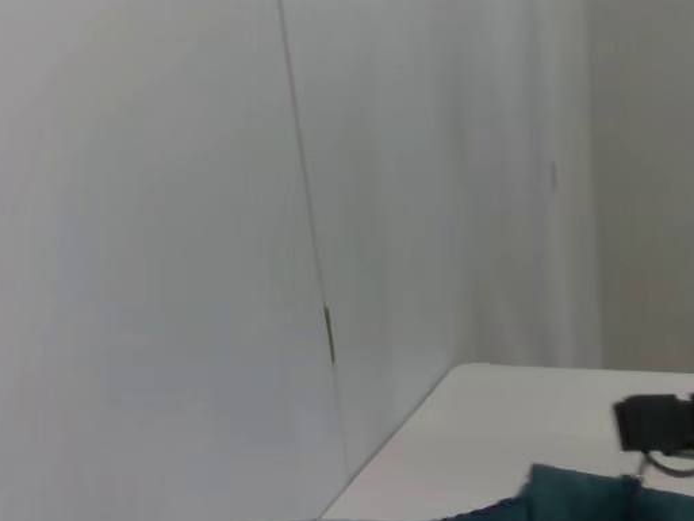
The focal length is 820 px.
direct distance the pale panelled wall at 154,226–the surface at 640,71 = 52 in
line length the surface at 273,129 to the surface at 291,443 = 8 in
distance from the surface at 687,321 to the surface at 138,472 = 56 in
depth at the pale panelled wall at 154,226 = 17 in
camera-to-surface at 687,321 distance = 64 in
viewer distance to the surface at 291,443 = 22 in
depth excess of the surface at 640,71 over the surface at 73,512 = 46 in
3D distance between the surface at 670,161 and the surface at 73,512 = 56 in
